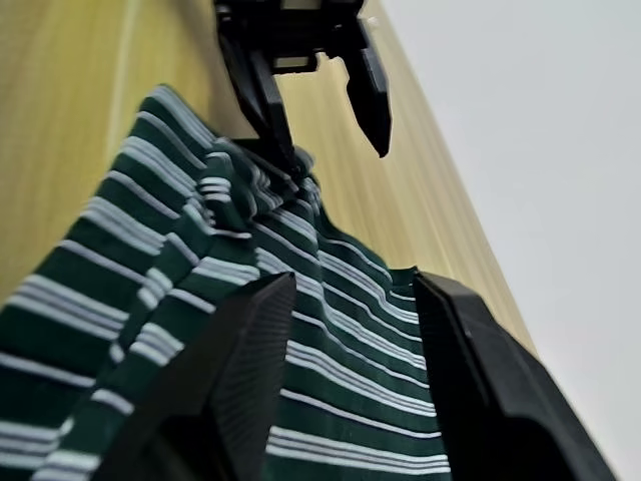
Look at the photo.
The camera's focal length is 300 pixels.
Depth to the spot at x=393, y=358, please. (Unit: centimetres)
Around 26.0 centimetres.
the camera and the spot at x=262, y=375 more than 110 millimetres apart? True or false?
false
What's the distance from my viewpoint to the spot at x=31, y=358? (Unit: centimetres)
Estimated at 11.3 centimetres.
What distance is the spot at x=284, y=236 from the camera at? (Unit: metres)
0.214 metres.
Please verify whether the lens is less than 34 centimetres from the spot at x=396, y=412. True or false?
true
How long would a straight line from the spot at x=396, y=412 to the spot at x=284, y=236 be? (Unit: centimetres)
They're about 15.7 centimetres apart.
